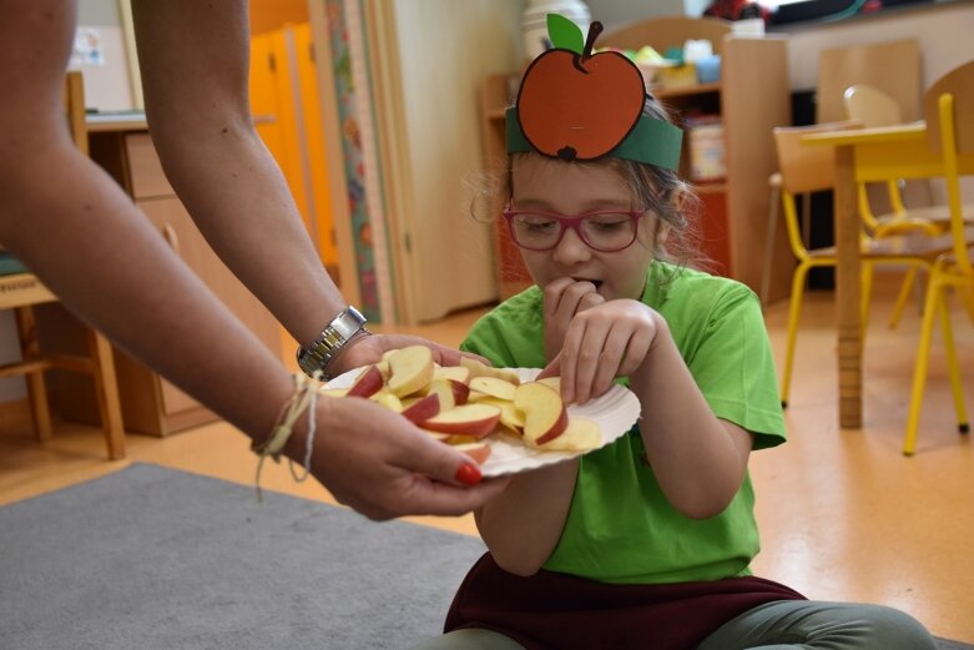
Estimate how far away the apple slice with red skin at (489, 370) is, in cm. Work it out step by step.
Opposite edges: (460, 365), (518, 375)
Physical size ≈ 5.3 cm
Size in the image = √((518 - 460)² + (375 - 365)²) = 59 px
Focal length ≈ 1040 px
Distance from the camera = focal length · physical size / size in the image = 1040 · 5.3 / 59 = 93.4 cm
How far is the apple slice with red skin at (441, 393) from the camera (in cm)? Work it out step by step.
Opposite edges: (434, 380), (447, 410)
Physical size ≈ 2.7 cm
Size in the image = √((447 - 434)² + (410 - 380)²) = 33 px
Distance from the camera = focal length · physical size / size in the image = 1040 · 2.7 / 33 = 85.1 cm
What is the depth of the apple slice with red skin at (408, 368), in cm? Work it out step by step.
Opposite edges: (410, 346), (410, 395)
Physical size ≈ 4.2 cm
Size in the image = 395 - 346 = 49 px
Distance from the camera = focal length · physical size / size in the image = 1040 · 4.2 / 49 = 89.1 cm
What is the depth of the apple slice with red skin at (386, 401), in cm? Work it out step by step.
Opposite edges: (371, 395), (402, 411)
Physical size ≈ 2.8 cm
Size in the image = √((402 - 371)² + (411 - 395)²) = 35 px
Distance from the camera = focal length · physical size / size in the image = 1040 · 2.8 / 35 = 83.2 cm
